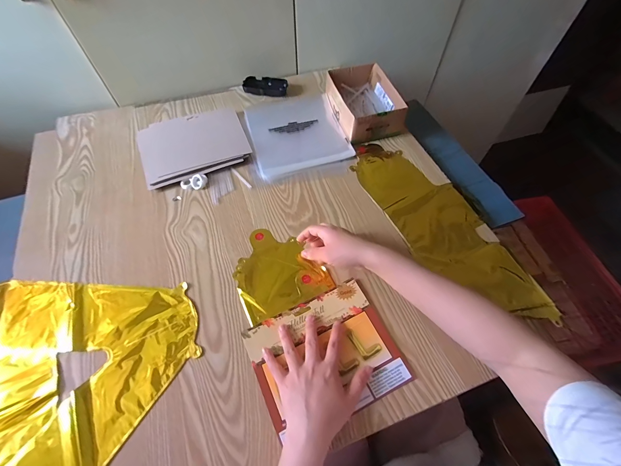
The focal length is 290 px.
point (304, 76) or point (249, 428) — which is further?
point (304, 76)

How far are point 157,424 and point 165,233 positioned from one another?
0.299 m

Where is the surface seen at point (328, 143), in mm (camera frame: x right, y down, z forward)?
(41, -201, 660)

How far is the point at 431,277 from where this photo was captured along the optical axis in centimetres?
37.7

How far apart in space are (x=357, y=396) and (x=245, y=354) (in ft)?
0.539

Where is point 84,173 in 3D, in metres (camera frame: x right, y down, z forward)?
(-0.468, -0.124, 0.609)

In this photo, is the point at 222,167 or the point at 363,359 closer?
the point at 363,359

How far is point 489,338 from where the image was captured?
0.347 metres

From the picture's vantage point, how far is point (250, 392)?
39.9cm

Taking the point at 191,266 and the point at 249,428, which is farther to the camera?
the point at 191,266

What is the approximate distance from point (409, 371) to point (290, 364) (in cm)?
16.6

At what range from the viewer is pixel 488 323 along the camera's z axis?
348mm

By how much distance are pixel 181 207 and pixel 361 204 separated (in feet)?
1.144

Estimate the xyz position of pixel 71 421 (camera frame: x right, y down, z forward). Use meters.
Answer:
(-0.307, 0.242, 0.378)

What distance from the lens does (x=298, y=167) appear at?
2.073 ft

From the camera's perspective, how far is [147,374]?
0.410 m

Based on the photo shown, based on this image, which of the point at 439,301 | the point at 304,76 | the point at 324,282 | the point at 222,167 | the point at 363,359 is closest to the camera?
the point at 439,301

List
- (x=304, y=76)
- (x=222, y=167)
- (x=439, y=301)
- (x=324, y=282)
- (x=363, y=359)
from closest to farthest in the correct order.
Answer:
(x=439, y=301) < (x=363, y=359) < (x=324, y=282) < (x=222, y=167) < (x=304, y=76)

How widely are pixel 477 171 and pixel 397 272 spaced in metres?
0.391

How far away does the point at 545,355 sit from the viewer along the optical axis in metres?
0.318

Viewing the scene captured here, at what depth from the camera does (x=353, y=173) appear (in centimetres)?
60.9

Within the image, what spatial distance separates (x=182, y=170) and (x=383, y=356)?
51.0 cm

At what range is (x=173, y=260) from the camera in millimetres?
507
